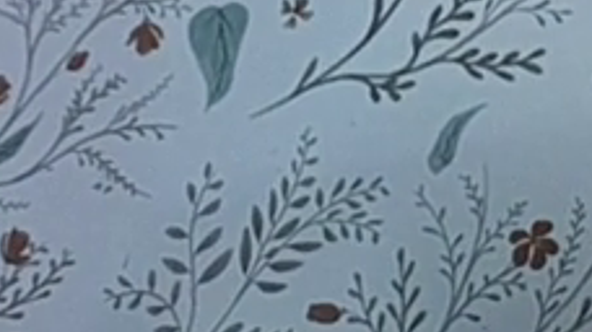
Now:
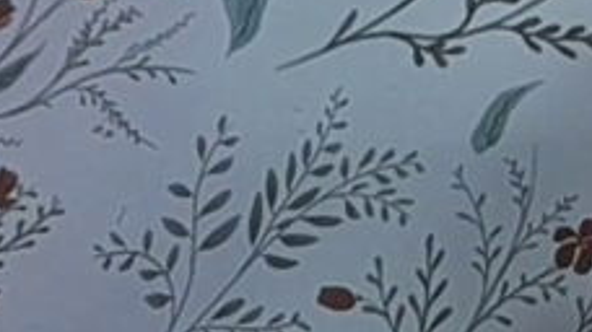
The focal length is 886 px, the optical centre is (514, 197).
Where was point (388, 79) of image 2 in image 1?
[350, 116]
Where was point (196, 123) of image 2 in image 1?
[184, 172]
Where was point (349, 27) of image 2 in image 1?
[311, 73]
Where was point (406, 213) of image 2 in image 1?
[377, 232]
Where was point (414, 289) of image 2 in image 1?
[391, 298]
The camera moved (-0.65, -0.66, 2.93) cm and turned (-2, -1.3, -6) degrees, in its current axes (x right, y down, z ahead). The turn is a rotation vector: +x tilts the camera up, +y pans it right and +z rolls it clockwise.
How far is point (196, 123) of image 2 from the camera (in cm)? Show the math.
Same point in image 1: (184, 172)
Lens distortion: too large to triangulate
Depth by eye: about 22.4 cm
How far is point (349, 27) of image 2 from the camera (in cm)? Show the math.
Same point in image 1: (311, 73)
Lens distortion: small
Without the rotation = (311, 73) rotated by (2, 1.3, 6) degrees = (347, 22)
Parallax in y = 22 - 27 = -5 px, too small to triangulate
Depth by eye: about 23.0 cm
